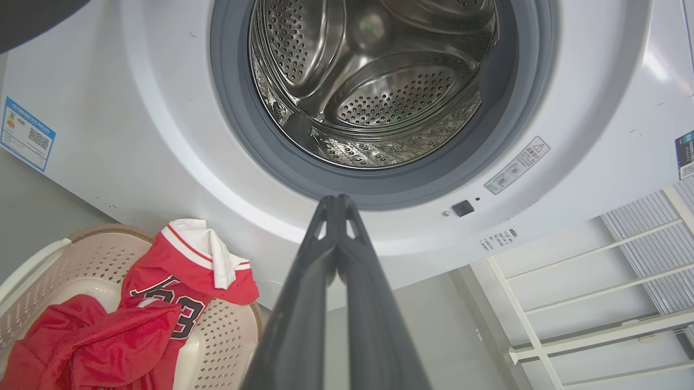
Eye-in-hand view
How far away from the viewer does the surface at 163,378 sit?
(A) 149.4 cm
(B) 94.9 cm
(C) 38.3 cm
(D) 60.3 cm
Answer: (C)
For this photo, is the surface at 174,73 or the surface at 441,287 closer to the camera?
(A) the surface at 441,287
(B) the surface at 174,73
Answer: (B)
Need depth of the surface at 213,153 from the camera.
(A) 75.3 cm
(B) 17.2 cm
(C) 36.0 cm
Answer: (C)
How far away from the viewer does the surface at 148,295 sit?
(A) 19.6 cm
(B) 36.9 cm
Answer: (B)
